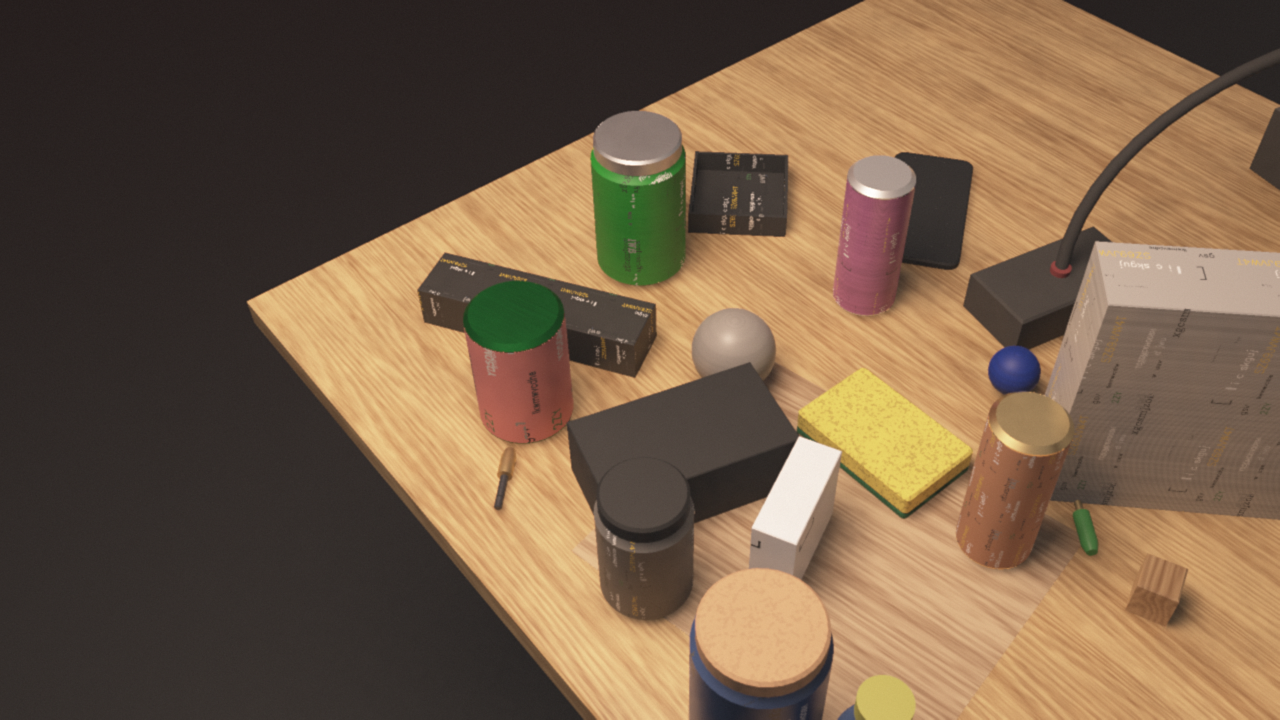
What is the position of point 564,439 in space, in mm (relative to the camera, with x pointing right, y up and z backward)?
(-59, -62, -930)

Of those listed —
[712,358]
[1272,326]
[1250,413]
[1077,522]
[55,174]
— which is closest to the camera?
[1272,326]

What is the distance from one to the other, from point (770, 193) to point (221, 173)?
1.76 meters

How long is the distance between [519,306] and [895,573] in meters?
0.33

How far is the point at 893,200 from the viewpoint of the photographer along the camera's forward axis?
3.019 ft

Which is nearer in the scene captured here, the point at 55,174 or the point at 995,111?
the point at 995,111

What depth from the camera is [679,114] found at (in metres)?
1.22

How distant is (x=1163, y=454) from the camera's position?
82.7 cm

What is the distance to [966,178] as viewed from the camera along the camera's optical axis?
112.6 cm

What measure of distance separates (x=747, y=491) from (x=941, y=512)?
0.467 feet

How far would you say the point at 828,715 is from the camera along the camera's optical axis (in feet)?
2.52

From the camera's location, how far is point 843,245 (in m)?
0.97

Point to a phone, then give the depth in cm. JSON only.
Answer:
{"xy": [937, 210], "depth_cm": 109.5}

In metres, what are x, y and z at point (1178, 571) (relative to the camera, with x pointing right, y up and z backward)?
(0.357, -0.140, -0.796)

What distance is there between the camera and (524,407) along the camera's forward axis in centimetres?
89.3

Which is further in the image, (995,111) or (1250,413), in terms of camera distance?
(995,111)

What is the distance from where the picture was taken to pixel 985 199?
111.7cm

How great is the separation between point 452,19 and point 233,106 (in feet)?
1.90
